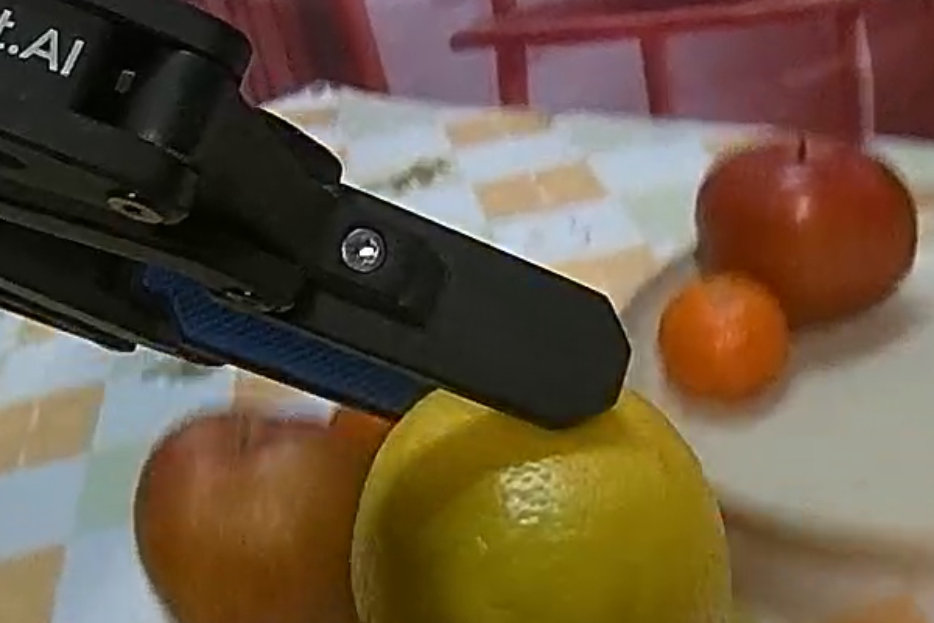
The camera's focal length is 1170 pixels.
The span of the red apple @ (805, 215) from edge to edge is 69 mm.
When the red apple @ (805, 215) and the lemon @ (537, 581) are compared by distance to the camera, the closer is the lemon.
